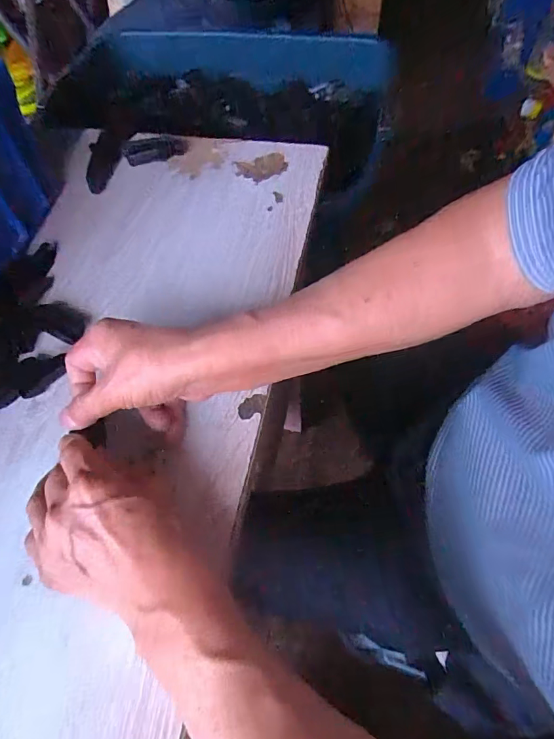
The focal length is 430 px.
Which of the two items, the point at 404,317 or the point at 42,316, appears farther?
the point at 42,316

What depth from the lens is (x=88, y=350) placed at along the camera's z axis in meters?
0.324

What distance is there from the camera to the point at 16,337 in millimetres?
402

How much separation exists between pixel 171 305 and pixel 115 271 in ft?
0.259

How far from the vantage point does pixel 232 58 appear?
0.812 meters

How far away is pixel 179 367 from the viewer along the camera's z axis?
291mm

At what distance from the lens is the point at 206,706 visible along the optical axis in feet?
0.692

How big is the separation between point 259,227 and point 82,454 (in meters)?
0.302

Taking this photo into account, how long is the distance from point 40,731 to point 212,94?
937 millimetres

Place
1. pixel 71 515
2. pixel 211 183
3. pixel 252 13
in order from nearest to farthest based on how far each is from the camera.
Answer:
pixel 71 515 → pixel 211 183 → pixel 252 13

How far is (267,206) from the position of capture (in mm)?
486

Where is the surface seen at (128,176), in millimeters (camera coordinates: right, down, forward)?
(-179, -228, 534)

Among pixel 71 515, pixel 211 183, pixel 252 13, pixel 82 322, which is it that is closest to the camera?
pixel 71 515

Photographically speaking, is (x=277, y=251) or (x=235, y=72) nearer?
(x=277, y=251)

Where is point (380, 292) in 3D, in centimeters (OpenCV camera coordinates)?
(6.7, -4.9, 28.8)

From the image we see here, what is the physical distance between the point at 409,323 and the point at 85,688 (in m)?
0.325

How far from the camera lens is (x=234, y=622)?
9.51 inches

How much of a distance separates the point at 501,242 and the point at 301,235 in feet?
0.717

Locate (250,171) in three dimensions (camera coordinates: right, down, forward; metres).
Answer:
(-0.031, -0.225, 0.516)

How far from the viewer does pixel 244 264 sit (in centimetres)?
45.2

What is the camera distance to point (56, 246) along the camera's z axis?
0.466 metres

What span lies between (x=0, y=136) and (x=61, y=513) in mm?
396

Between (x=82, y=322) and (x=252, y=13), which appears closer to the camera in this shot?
(x=82, y=322)
